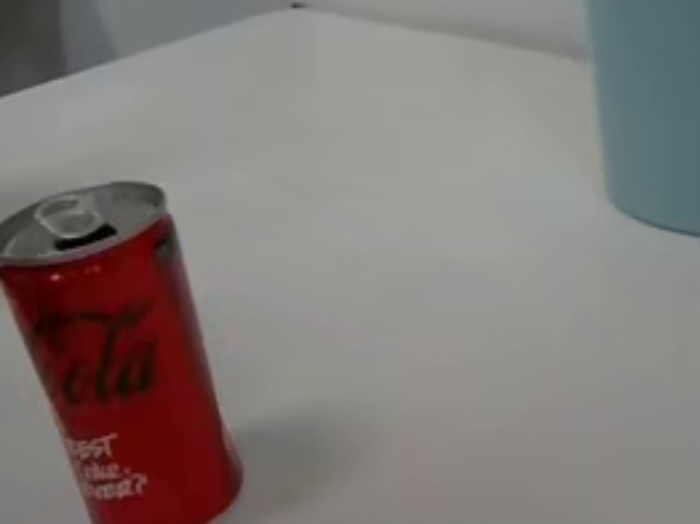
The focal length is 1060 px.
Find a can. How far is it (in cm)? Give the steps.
Location: (118, 367)
Endpoints: (43, 388), (202, 340)
Apparent span = √((202 - 43)² + (388 - 340)²) = 166 px
Actual span ≈ 4.7 cm
Distance from the camera = focal length · actual span / apparent span = 1060 · 4.7 / 166 = 30.0 cm
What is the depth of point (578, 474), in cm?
32.6
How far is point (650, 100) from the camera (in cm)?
43.7
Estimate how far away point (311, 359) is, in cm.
41.6
